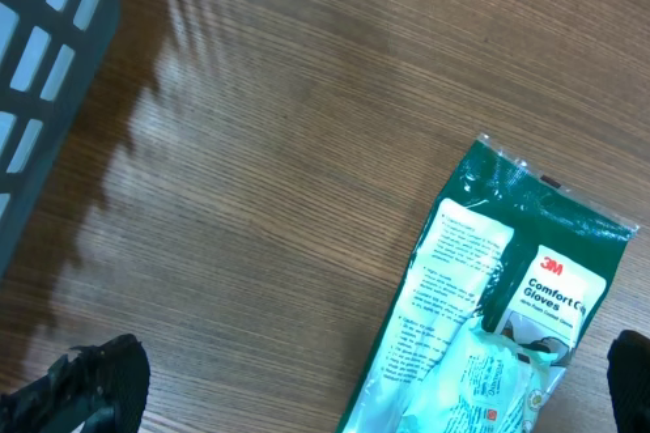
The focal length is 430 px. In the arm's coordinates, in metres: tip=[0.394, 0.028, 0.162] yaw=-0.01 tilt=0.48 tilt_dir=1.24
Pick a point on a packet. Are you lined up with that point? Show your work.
Packet: at (515, 257)
Where the gripper would land: (341, 260)
Error right in the image ≈ 0.111 m
Error up in the image ≈ 0.003 m
Image right, in the arm's axes = (cos(yaw), sin(yaw)) = (cos(-0.01), sin(-0.01)) = (1.000, -0.010)
Image up, in the arm's axes = (-sin(yaw), cos(yaw)) = (0.010, 1.000)
Move = error right × image right + error up × image up = 0.111 × (1.000, -0.010) + 0.003 × (0.010, 1.000) = (0.111, 0.002) m
Goal = tip + move = (0.394, 0.028) + (0.111, 0.002) = (0.505, 0.030) m
Distance to move = √(0.111² + 0.002²) = 0.111 m
Lined up (within 0.02 m)? 0.111 ≥ 0.02, so no
